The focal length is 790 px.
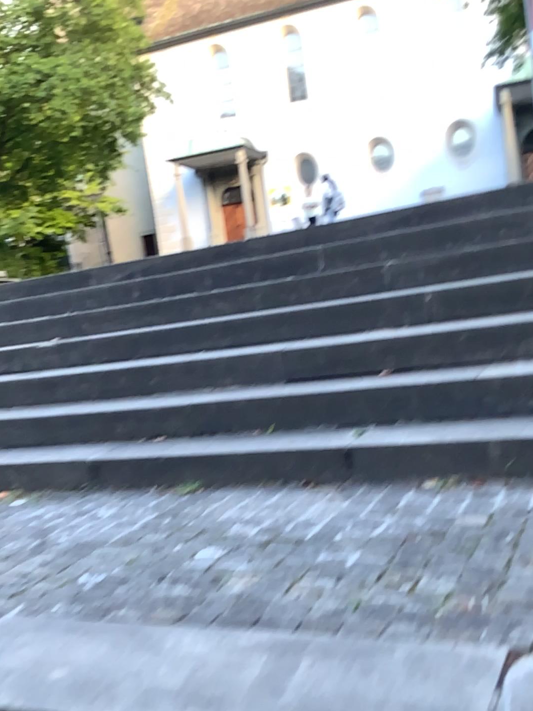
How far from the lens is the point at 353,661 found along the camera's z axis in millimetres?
1468

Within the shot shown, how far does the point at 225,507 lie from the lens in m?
2.86

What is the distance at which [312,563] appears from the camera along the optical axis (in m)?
2.07

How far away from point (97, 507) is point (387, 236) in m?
2.28

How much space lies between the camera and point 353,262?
431 centimetres

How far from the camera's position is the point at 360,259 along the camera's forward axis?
14.2 ft

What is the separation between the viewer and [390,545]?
2.13m

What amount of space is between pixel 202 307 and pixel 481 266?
147 centimetres

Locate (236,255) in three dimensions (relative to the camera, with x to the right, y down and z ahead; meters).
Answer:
(-0.18, -0.60, 4.76)

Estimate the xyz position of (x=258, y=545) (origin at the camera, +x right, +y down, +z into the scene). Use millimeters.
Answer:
(-21, 556, 2311)

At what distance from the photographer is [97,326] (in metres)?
4.60

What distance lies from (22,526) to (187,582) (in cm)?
111

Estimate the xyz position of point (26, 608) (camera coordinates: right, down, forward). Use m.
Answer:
(-0.62, 0.65, 1.99)

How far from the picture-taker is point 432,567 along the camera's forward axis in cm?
192

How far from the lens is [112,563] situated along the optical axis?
90.2 inches
